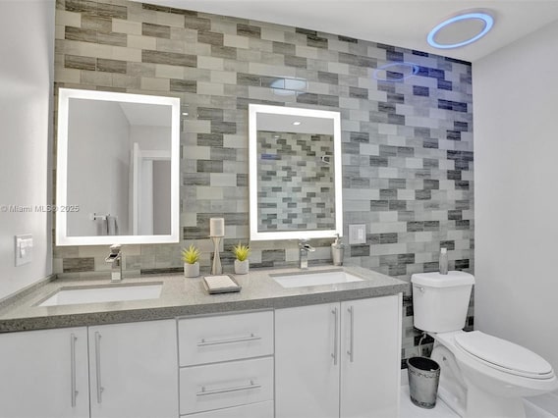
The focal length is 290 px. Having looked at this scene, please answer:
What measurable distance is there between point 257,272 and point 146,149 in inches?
39.1

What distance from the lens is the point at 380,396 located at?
149cm

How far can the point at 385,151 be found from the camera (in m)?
2.18

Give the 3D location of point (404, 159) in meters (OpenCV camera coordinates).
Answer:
(0.95, -0.38, 2.24)

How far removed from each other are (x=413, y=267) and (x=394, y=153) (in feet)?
2.89

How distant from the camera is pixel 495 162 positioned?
2.30 m

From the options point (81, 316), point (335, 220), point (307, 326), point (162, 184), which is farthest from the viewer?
point (335, 220)

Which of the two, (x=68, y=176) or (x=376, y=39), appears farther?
(x=376, y=39)

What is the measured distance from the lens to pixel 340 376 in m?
1.41

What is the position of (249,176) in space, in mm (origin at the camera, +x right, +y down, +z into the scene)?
(-195, -211, 1840)

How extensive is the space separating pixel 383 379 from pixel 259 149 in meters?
1.47

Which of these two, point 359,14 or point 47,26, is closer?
point 47,26

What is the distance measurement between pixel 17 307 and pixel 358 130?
2.12 metres

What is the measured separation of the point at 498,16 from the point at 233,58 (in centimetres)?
169

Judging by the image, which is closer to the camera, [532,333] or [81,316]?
[81,316]

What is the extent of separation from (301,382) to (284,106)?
5.24 ft

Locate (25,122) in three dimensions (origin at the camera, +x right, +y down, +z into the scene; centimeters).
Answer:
(-115, -39, 126)

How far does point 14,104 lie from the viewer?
3.85 feet

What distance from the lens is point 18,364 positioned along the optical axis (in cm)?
100

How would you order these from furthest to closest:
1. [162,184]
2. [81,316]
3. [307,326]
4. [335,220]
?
[335,220] → [162,184] → [307,326] → [81,316]

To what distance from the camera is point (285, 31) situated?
1930 mm

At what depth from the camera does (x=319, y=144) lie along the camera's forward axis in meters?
2.01

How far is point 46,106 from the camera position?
4.78ft
